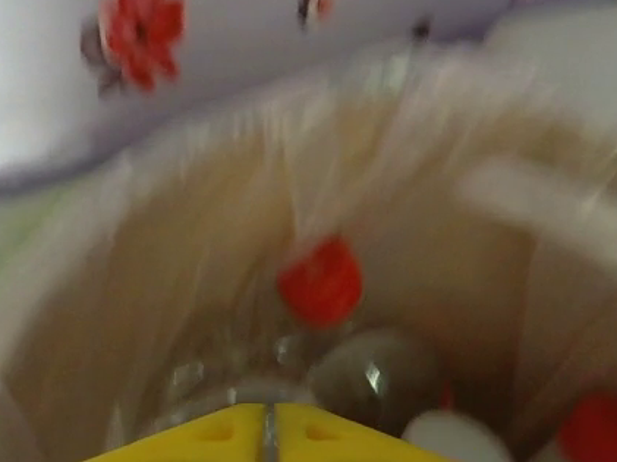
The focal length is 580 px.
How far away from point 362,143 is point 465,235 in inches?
2.51

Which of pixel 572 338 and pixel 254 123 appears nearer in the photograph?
pixel 254 123

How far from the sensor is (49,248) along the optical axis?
0.431 feet

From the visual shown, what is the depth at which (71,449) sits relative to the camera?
145 mm

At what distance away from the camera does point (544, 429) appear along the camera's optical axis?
241 mm

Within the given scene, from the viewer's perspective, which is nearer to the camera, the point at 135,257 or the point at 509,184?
the point at 135,257

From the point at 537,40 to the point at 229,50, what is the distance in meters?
0.264

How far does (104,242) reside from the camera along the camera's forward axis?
13.9 centimetres

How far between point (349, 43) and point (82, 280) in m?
0.473

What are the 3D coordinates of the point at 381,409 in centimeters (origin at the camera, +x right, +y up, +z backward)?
(2.8, -6.9, -22.9)

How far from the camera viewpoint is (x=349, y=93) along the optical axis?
0.158 metres

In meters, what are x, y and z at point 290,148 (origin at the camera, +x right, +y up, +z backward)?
(-0.005, 0.023, -0.160)

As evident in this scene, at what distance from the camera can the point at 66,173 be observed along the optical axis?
0.507 metres

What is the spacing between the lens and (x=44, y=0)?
0.377m

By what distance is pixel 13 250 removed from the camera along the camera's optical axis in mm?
448

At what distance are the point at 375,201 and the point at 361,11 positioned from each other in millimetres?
390

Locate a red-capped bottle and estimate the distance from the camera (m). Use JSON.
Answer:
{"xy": [320, 279], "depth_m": 0.205}

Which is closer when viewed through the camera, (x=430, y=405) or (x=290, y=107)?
(x=290, y=107)
